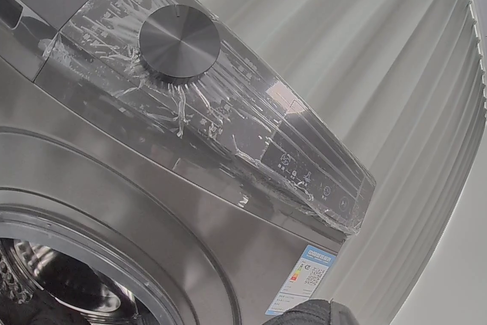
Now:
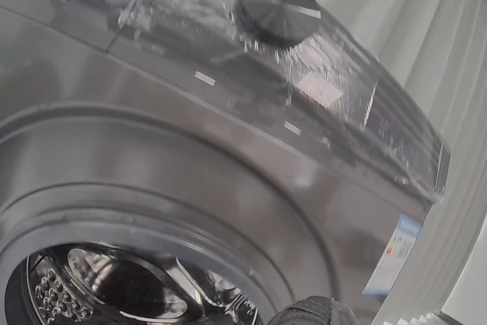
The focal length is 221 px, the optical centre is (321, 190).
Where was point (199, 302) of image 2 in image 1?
[132, 300]
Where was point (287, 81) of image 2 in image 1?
[178, 116]
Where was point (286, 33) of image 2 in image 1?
[178, 71]
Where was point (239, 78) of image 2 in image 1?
[136, 112]
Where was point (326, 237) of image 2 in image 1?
[221, 259]
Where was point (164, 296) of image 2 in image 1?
[100, 290]
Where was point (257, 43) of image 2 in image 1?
[152, 79]
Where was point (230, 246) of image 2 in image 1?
[131, 258]
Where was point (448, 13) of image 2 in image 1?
[424, 41]
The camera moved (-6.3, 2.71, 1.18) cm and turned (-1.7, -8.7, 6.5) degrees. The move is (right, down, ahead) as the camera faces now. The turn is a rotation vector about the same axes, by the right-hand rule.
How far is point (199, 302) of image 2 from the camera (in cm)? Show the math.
Same point in image 1: (132, 300)
Lens distortion: too large to triangulate
Estimated depth ≈ 44.8 cm
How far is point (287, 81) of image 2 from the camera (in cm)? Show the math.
Same point in image 1: (178, 116)
Lens distortion: too large to triangulate
Estimated depth ≈ 13.9 cm
